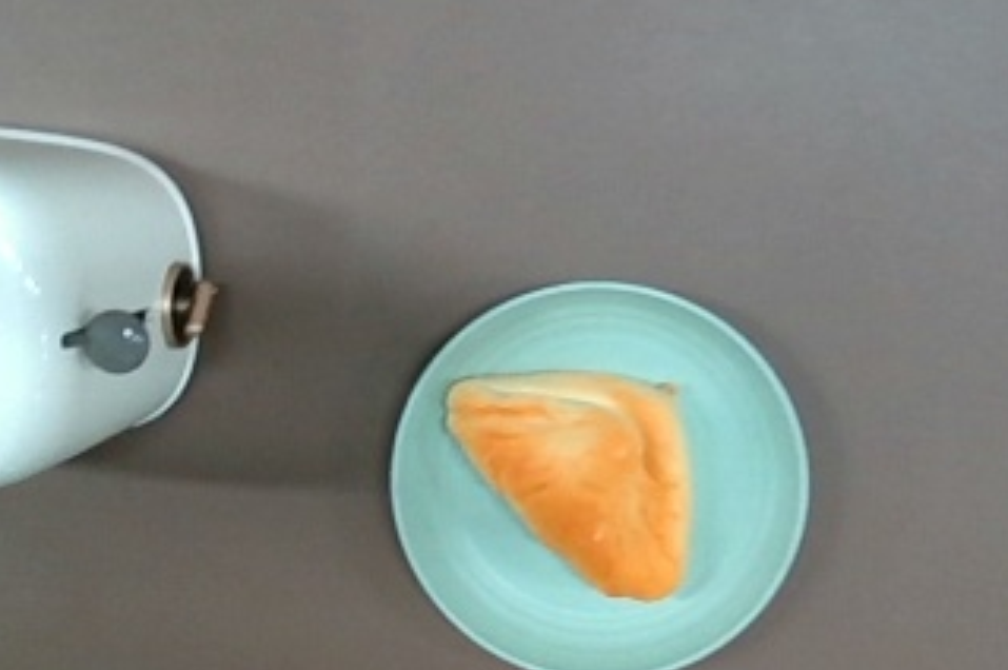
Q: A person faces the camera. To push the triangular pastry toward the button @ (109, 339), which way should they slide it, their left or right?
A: right
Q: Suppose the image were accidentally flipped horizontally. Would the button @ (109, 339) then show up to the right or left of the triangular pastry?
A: right
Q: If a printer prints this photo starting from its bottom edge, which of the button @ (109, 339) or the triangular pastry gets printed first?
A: the triangular pastry
